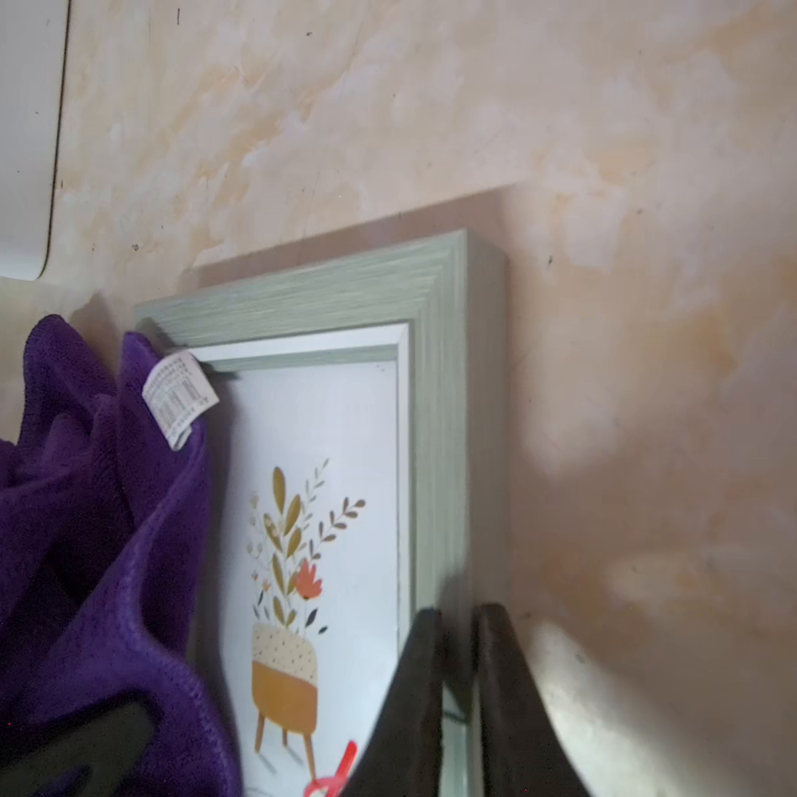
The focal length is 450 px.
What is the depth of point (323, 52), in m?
0.14
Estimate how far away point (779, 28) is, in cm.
8.2
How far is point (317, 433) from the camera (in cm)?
13.0
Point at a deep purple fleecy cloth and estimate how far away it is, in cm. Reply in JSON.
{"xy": [25, 616], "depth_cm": 13.9}
